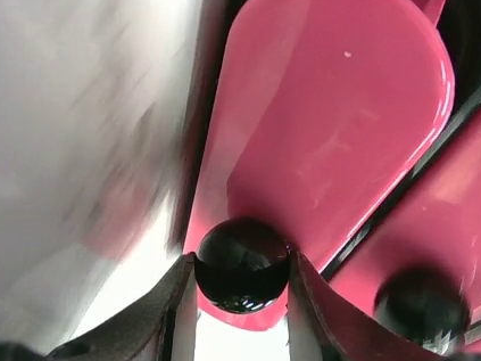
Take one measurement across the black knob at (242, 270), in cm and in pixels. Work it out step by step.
Actual size ≈ 2.9 cm
Edge pixels: (242, 219), (242, 313)
Size in the image = 313 - 219 = 94 px
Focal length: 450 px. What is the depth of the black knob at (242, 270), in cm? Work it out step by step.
Depth = focal length * actual size / size in the image = 450 * 2.9 / 94 = 13.9 cm
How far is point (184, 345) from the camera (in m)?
0.11
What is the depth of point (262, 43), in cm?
9.5
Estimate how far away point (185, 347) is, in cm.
11.6
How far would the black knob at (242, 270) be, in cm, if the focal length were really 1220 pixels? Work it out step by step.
Depth = focal length * actual size / size in the image = 1220 * 2.9 / 94 = 37.6 cm
